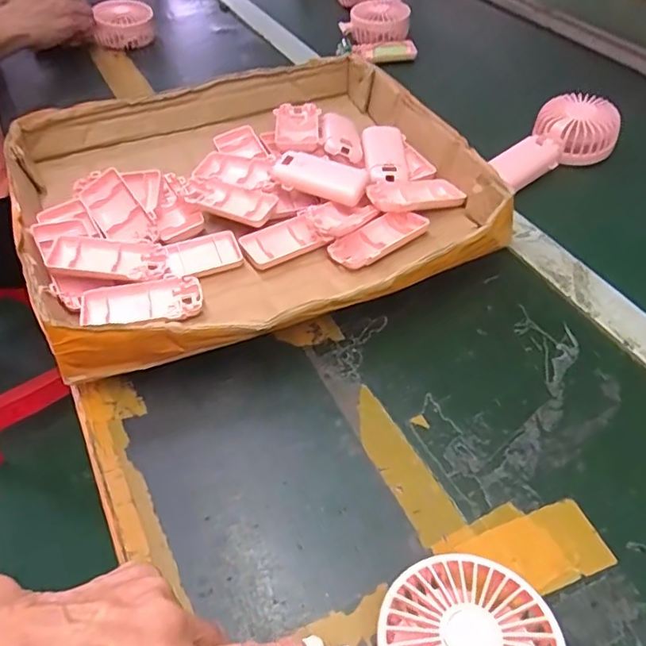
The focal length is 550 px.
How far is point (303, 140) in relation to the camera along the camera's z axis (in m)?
0.569

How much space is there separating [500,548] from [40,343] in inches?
51.28

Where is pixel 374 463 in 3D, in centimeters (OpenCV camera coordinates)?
(3.6, 9.7, 37.9)

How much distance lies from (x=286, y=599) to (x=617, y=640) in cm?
18.8

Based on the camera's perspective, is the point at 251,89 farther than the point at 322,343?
Yes

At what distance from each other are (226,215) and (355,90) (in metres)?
0.266

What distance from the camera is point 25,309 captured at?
131.3 centimetres

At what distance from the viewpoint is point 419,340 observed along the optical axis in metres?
0.451

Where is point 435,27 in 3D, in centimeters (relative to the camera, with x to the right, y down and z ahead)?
(28.1, -74.0, 137.3)

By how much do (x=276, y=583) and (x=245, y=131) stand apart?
18.41 inches

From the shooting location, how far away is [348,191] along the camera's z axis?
20.55 inches

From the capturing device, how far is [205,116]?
639mm

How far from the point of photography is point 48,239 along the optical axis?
0.471 metres

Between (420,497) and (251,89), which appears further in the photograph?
(251,89)

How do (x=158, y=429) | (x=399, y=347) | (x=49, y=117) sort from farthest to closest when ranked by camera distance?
(x=49, y=117) > (x=399, y=347) > (x=158, y=429)

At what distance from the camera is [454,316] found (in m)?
0.469

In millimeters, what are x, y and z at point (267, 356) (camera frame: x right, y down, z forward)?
(-45, 27, 443)

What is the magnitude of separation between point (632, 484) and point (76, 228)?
49.0 centimetres

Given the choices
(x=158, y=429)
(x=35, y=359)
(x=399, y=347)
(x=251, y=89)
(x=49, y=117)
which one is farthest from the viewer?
(x=35, y=359)

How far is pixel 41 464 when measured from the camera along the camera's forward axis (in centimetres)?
113.2

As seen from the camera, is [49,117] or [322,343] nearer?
[322,343]

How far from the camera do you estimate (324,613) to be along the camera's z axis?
31.9cm

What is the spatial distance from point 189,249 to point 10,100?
45.4 cm
